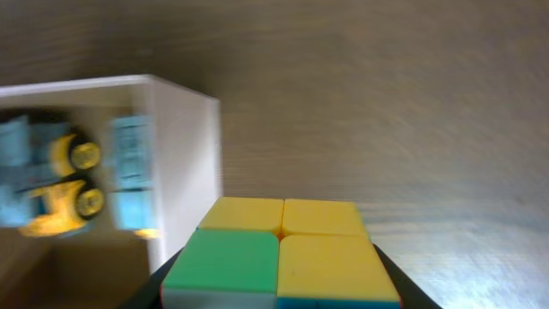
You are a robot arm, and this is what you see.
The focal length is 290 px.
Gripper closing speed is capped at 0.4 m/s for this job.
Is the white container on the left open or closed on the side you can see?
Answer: Open
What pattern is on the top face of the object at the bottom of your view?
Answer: It has a two-by-two grid of coloured squares, three yellow and one green.
Which is nearer in depth, the point at (x=114, y=204) or the coloured puzzle cube located at (x=280, y=255)?
Answer: the coloured puzzle cube located at (x=280, y=255)
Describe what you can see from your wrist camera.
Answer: A cube with yellow and green squares on top is at the bottom edge of the view, between dark gripper parts. To the left is a blurry white open-fronted container or shelf with light blue and yellow items inside. The rest of the view is a brownish surface, with a bright patch of light at the lower right.
The point at (x=398, y=7) is how far from the camera? Report lengths in millimetres.
Answer: 228 millimeters
Along the viewing direction, how far away is the point at (x=501, y=245)? Report lengths in millimetres.
Answer: 226 millimeters
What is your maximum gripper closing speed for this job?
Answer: The gripper closing speed is capped at 0.4 m/s.
